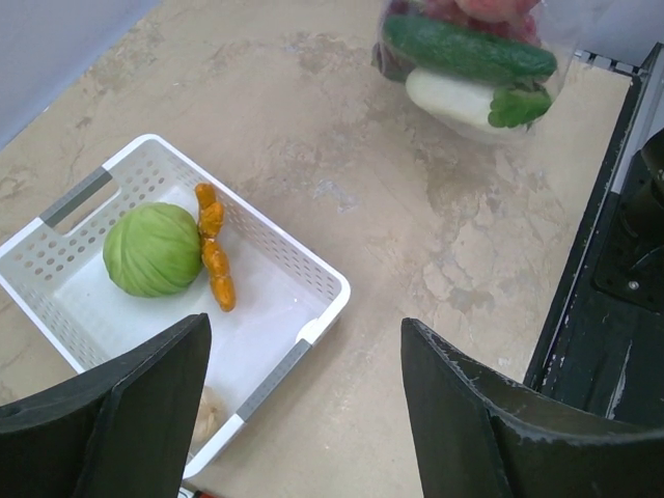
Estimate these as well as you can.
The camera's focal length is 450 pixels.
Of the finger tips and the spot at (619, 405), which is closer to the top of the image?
the finger tips
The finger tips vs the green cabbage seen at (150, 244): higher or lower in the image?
lower
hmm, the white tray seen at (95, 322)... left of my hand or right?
left
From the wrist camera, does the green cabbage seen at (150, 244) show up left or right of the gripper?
left
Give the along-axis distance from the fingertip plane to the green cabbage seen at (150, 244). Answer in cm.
20.6
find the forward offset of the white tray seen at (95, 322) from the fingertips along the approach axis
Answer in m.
0.182
